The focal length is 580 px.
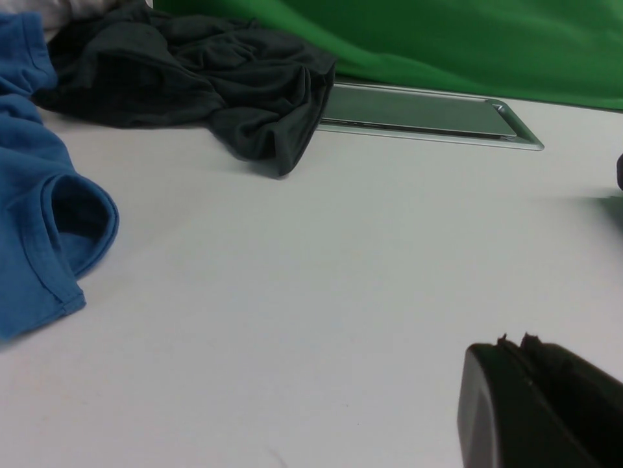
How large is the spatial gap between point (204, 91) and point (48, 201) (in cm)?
20.6

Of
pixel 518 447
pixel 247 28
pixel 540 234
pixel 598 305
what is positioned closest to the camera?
pixel 518 447

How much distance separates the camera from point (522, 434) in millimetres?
87

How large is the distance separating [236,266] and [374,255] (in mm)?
95

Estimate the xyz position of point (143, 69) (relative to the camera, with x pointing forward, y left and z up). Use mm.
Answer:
(457, 132, 128)

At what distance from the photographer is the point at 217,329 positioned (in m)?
0.315

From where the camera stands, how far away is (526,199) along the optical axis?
0.488 m

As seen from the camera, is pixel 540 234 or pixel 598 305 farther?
pixel 540 234

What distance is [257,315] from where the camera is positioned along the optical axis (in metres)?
0.328

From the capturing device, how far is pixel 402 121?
1.884 feet

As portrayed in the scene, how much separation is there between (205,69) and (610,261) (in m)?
0.352

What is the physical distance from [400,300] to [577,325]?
108 mm

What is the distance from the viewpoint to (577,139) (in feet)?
1.990

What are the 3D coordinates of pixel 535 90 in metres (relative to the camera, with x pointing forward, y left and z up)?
(0.677, -0.252, 0.162)

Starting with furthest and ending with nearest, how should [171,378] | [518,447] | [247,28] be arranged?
[247,28] > [171,378] > [518,447]

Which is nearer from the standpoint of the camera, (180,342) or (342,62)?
(180,342)

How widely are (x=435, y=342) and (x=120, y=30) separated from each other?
1.087ft

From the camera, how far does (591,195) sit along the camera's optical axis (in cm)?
51.0

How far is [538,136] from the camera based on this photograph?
23.56 inches

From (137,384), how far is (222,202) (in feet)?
0.552

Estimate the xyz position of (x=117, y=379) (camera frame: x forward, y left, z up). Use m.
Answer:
(0.278, 0.093, -0.070)

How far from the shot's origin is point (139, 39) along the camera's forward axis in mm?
453
